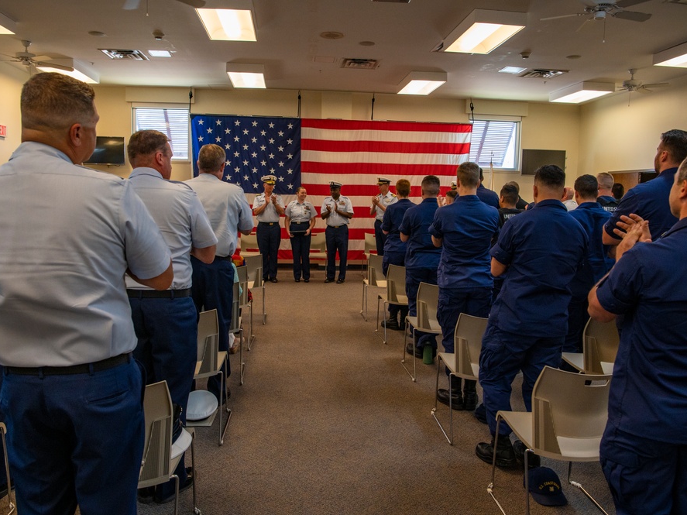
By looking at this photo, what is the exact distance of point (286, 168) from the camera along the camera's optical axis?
957cm

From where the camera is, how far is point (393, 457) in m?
2.90

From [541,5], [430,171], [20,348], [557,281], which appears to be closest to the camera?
[20,348]

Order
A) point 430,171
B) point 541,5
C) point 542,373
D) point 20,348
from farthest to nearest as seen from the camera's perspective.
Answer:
point 430,171
point 541,5
point 542,373
point 20,348

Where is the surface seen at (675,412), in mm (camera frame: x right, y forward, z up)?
(1023, 1447, -477)

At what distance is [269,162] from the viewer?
949 cm

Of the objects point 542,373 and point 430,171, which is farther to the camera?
point 430,171

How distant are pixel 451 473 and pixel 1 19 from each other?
6.78 metres

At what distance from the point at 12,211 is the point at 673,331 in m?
1.96

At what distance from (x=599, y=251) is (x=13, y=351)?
4.37 m

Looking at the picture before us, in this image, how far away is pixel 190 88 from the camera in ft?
31.5

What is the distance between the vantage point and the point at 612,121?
32.2ft

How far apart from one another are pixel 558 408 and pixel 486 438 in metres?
1.15

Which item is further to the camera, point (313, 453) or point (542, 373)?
point (313, 453)

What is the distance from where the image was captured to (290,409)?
354cm

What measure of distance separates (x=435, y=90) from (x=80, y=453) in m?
9.52

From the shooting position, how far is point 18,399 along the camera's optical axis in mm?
1274

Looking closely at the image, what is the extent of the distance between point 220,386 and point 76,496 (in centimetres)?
177

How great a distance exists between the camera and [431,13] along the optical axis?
17.8 feet

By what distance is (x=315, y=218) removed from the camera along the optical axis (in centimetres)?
935

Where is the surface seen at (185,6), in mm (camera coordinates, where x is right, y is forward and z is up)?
(-1787, 5256, 2837)

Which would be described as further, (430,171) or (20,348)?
(430,171)

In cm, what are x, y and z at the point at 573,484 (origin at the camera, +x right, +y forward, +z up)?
(127, 259, -126)
